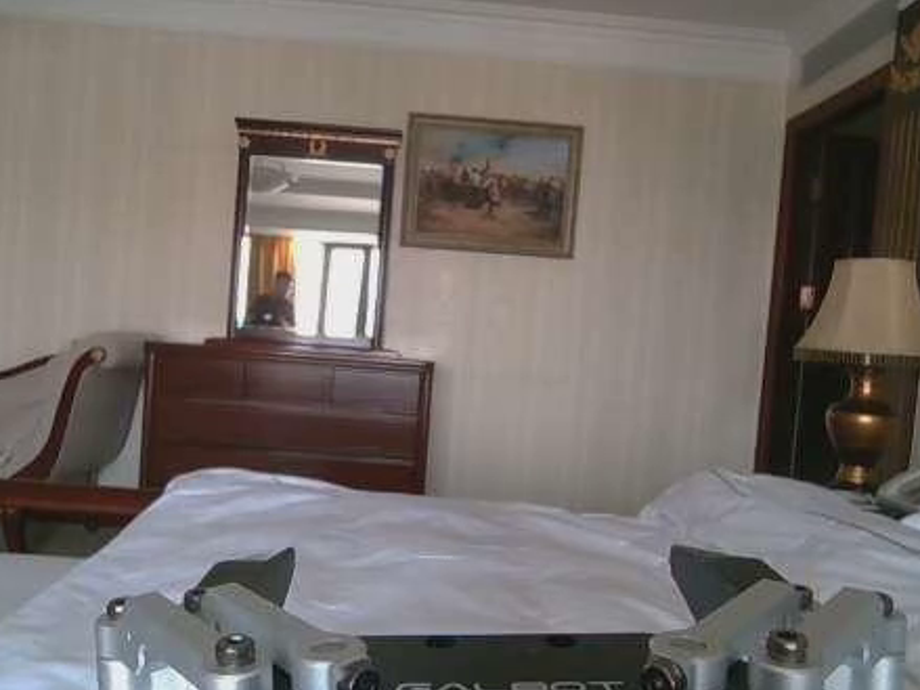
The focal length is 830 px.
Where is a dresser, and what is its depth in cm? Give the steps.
Location: (340, 416)
Edges: (146, 413), (429, 418)
Size in the image = √((429 - 146)² + (418 - 413)²) = 283 px
True size ≈ 111.6 cm
Distance = focal length · true size / size in the image = 830 · 111.6 / 283 = 327.3 cm
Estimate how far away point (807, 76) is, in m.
3.57
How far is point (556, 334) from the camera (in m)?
3.77
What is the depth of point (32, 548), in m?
3.14
